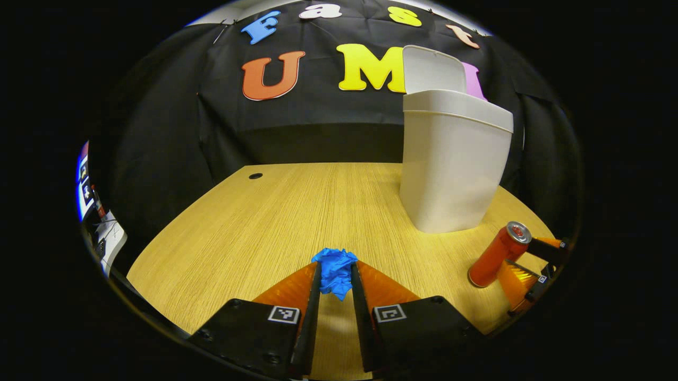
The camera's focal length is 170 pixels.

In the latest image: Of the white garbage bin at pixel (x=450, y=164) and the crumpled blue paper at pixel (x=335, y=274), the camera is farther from the white garbage bin.
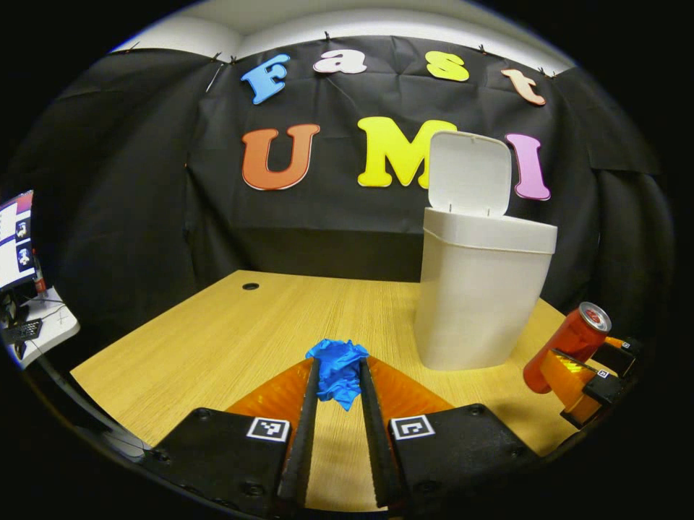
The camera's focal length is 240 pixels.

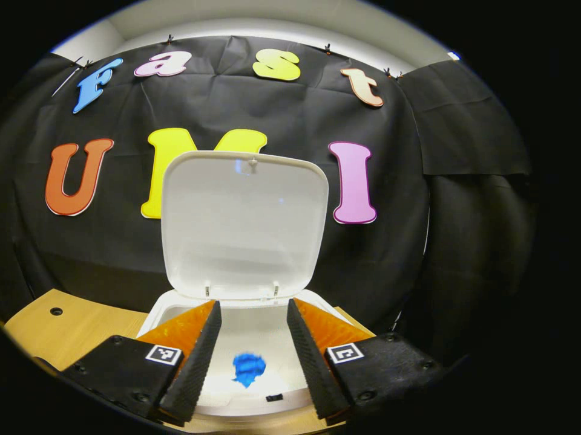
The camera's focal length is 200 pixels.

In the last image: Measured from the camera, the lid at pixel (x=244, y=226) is 8 inches away.
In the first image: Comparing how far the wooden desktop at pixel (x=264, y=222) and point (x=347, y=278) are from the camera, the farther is the wooden desktop at pixel (x=264, y=222).
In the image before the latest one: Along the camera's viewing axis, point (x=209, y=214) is 28 inches out.
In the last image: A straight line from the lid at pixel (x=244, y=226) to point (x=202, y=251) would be 2 inches long.
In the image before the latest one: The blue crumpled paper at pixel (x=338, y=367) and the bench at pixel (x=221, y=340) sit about 13 inches from each other.
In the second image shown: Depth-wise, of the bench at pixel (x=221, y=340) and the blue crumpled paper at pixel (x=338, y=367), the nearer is the blue crumpled paper.
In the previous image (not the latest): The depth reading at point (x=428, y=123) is 24 inches.
